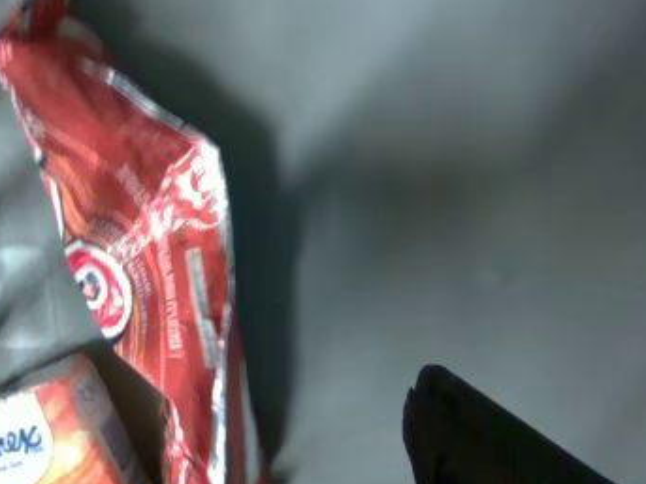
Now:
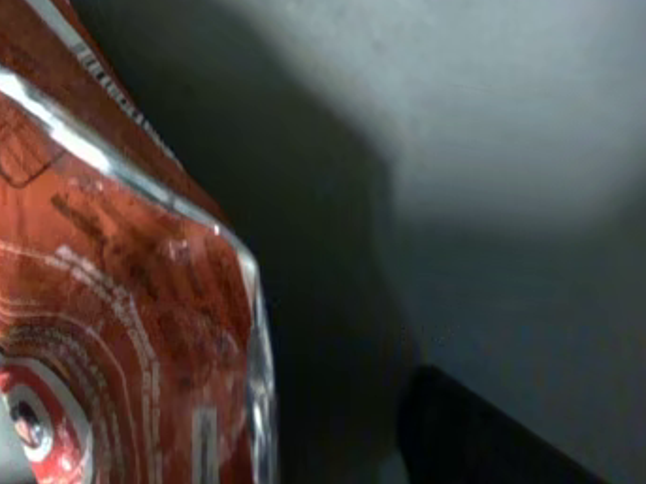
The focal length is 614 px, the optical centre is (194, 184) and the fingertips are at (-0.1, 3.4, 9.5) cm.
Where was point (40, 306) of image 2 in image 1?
[108, 205]
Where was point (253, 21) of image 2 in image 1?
[199, 67]
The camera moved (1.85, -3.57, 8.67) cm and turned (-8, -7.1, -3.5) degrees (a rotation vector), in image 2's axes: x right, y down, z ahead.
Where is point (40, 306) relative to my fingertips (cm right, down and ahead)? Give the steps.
Same point in image 1: (108, 205)
Lens distortion: small
Corrected for the turn = (108, 205) rotated by (8, 7.1, 3.5) degrees = (186, 116)
Parallax in y = 116 - 306 = -190 px
Pixels from centre = 116 - 184 = -68 px
Depth = (focal length * move down - pixels from centre * move ahead) / parallax = (614 * (-3.57) - (-68) * 8.67) / (-190) = (-2191.98 - (-589.56)) / (-190) = -1602.42 / (-190) = 8.4 cm
Right of the camera = (x - centre x) * depth / focal length = (40 - 194) * 8.4 / 614 = -2.1 cm
Down from the camera = (y - centre y) * depth / focal length = (306 - 184) * 8.4 / 614 = 1.7 cm
From the fingertips = (right, down, depth) - fingertips = (-2.1, 1.7, 8.4) - (-0.1, 3.4, 9.5) = (-2.0, -1.7, -1.1) cm
Between the fingers? no
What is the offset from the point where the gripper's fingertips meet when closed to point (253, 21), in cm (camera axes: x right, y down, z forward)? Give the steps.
Same point in image 1: (199, 67)
Lens distortion: small
Corrected for the turn = (199, 67) rotated by (8, 7.1, 3.5) degrees = (288, -24)
Parallax in y = -24 - 21 = -45 px
Pixels from centre = -24 - 184 = -208 px
Depth = (focal length * move down - pixels from centre * move ahead) / parallax = (614 * (-3.57) - (-208) * 8.67) / (-45) = (-2191.98 - (-1803.36)) / (-45) = -388.62 / (-45) = 8.6 cm
Right of the camera = (x - centre x) * depth / focal length = (253 - 194) * 8.6 / 614 = 0.8 cm
Down from the camera = (y - centre y) * depth / focal length = (21 - 184) * 8.6 / 614 = -2.3 cm
From the fingertips = (right, down, depth) - fingertips = (0.8, -2.3, 8.6) - (-0.1, 3.4, 9.5) = (0.9, -5.7, -0.9) cm
Between the fingers? no
